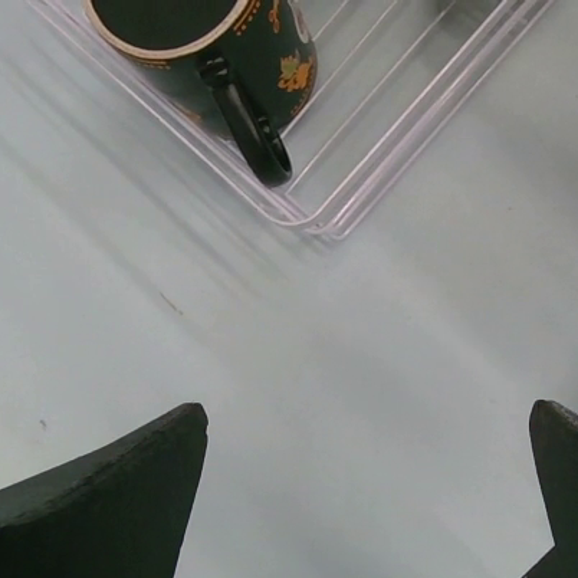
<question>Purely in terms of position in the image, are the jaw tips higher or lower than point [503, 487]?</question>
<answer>higher</answer>
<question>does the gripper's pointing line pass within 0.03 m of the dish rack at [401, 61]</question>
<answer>no</answer>
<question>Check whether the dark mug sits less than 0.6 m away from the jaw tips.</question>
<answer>yes</answer>
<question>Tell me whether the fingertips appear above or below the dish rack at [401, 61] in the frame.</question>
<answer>below</answer>
